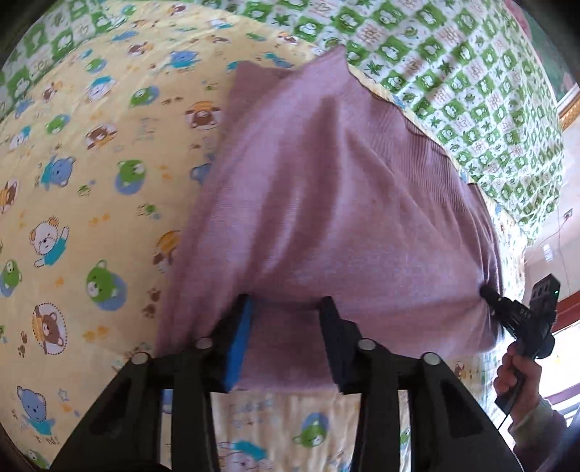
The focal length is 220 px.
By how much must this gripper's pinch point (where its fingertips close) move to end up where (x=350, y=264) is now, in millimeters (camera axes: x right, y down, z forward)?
(40, -22, 4)

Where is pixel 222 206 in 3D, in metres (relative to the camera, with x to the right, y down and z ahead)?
(-0.033, -0.019, 0.112)

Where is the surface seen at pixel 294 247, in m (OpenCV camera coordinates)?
(0.005, 0.002, 0.128)

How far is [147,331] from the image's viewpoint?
10.5 cm

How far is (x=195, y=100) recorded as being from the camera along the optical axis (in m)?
0.155

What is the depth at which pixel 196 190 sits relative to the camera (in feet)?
0.477

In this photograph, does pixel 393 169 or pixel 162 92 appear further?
pixel 393 169

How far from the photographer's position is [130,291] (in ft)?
0.352

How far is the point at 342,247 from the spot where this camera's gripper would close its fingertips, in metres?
0.048

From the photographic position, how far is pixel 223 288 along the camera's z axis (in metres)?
0.107

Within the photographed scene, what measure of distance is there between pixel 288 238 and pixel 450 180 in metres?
0.261

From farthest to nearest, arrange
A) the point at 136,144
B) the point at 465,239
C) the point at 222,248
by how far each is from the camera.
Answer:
the point at 465,239
the point at 136,144
the point at 222,248

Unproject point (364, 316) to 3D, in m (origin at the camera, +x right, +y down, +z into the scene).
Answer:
(0.052, 0.048, 0.136)

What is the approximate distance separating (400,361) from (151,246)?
145mm

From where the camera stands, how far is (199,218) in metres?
0.108

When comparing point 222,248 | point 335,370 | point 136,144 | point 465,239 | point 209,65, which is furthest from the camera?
point 465,239

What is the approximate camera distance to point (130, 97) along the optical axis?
0.432 feet

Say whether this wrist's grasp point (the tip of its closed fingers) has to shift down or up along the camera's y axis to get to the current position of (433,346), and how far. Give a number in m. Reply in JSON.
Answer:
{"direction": "down", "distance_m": 0.054}

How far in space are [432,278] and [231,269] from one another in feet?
0.550

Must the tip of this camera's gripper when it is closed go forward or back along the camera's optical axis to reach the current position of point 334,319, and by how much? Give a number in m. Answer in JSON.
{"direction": "back", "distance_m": 0.035}

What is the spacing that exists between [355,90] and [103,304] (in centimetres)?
30.1

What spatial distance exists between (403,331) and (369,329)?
0.115ft

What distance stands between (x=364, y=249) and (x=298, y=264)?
4.8 centimetres

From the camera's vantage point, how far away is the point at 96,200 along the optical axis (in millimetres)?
110

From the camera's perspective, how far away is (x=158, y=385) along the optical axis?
61 millimetres

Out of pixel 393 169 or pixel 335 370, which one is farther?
pixel 393 169

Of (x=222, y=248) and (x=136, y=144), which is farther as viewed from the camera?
(x=136, y=144)
